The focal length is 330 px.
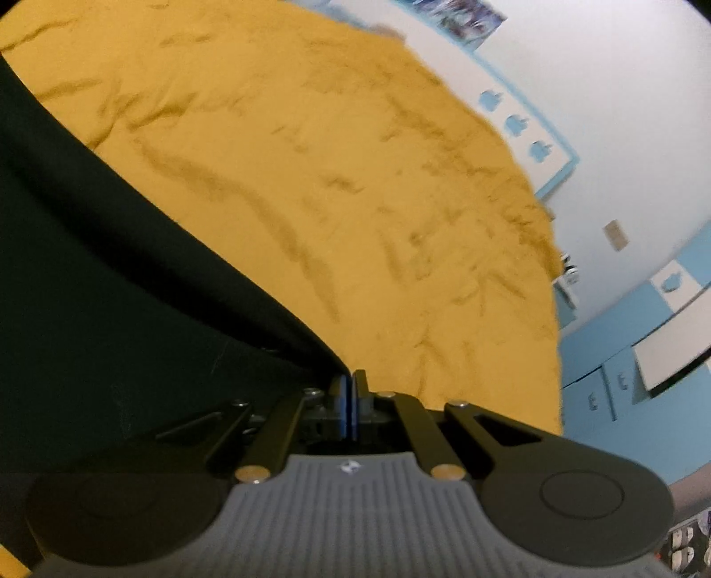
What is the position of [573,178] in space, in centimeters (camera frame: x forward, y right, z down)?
(133.4, 111.9, -60.3)

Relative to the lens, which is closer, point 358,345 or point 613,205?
point 358,345

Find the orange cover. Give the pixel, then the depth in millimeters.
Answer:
(333, 178), 371 millimeters

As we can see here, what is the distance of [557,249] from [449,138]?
0.52 m

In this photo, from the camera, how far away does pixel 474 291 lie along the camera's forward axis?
436 mm

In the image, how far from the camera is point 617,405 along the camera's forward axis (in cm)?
102.7

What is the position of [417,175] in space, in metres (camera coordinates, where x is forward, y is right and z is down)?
(0.586, 0.122, -0.229)

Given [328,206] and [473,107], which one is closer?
[328,206]

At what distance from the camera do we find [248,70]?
461 millimetres

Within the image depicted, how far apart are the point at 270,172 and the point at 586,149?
1679 millimetres

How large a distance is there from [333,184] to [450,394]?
25.4 cm

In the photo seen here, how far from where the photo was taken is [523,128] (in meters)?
1.30

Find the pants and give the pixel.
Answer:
(111, 289)

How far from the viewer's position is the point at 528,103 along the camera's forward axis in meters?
1.24

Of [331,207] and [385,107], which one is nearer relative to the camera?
[331,207]

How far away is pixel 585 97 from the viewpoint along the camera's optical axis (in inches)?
43.38

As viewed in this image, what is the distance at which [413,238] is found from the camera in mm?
400

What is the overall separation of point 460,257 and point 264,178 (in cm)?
30.7

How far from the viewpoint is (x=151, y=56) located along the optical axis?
1.016ft
